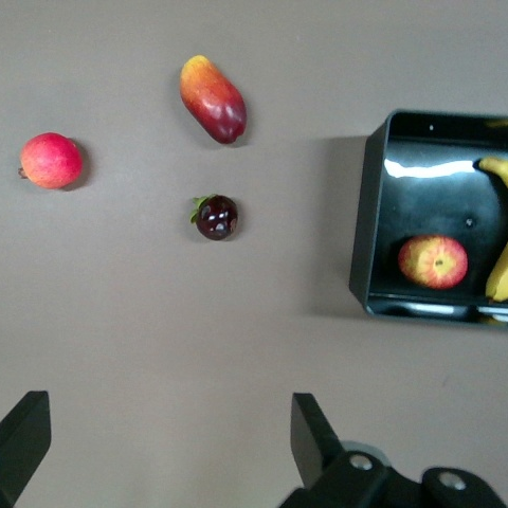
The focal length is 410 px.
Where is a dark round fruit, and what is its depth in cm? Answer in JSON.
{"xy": [215, 217], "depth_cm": 54.2}
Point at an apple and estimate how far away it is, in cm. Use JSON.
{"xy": [433, 259], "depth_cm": 50.6}
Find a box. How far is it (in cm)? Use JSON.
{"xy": [423, 185], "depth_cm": 55.9}
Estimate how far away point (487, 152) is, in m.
0.548
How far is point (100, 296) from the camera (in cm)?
62.4
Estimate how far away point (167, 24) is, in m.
0.567
